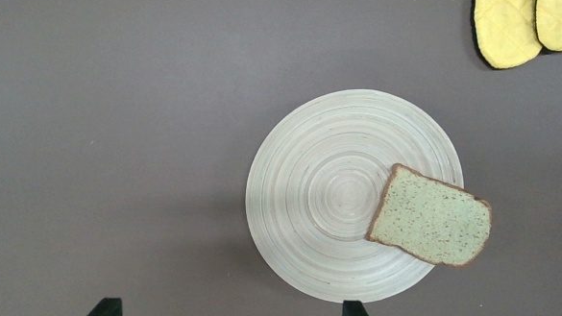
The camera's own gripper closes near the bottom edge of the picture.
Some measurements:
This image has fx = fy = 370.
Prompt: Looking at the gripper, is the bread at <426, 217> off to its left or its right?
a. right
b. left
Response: a

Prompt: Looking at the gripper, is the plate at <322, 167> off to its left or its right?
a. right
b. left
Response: a

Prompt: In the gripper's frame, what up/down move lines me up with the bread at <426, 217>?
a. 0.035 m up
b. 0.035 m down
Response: b

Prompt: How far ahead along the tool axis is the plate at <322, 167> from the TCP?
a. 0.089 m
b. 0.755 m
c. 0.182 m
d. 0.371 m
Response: d

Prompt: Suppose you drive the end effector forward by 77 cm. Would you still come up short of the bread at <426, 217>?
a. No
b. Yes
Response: a

